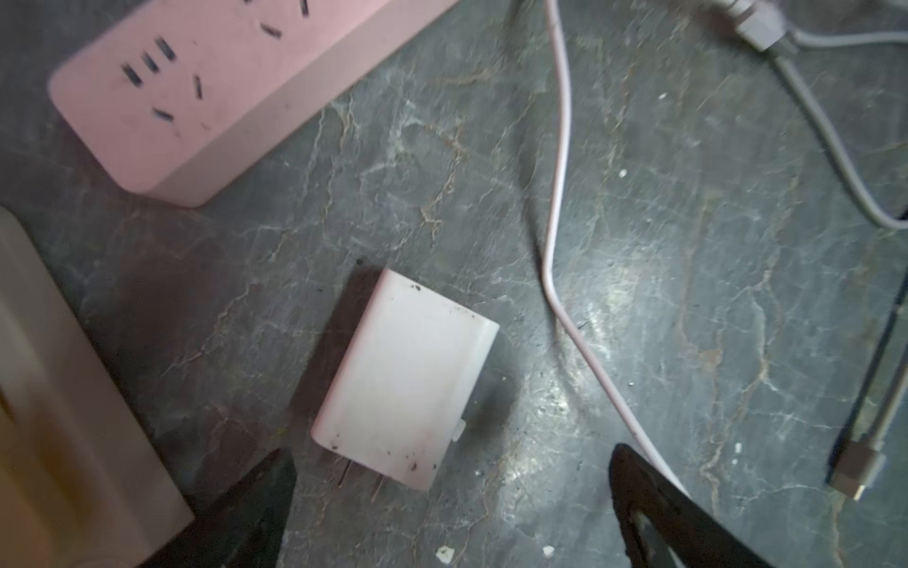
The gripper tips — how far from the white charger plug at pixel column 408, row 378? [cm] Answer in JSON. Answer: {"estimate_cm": 2.8}
